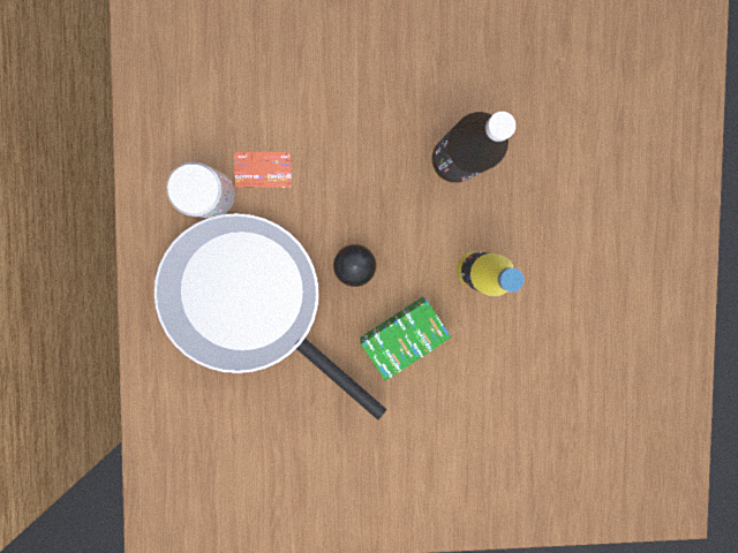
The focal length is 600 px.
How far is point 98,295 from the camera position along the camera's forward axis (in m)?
1.482

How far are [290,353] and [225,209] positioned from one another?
23.8 centimetres

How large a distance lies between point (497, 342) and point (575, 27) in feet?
1.738

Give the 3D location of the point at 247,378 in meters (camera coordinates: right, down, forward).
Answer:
(-0.192, 0.162, 0.974)

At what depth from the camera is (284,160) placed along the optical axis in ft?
3.123

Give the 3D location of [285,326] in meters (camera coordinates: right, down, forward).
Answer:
(-0.131, 0.080, 0.967)

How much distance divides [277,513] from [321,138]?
607 mm

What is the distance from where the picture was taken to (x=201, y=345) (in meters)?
0.950

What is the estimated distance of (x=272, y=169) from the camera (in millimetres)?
952

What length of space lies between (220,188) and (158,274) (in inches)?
6.81

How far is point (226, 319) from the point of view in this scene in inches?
37.91

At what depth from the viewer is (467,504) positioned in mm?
1001

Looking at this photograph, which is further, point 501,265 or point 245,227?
point 245,227

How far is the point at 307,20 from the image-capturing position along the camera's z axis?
3.081 feet

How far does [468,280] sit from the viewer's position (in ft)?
2.893

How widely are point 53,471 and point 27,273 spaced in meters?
0.411

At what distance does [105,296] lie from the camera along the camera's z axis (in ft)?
4.997

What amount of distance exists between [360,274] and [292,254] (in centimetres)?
12.0

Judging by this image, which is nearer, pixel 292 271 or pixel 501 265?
pixel 501 265

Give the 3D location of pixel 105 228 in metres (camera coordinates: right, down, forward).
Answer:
(-0.641, -0.117, 1.524)
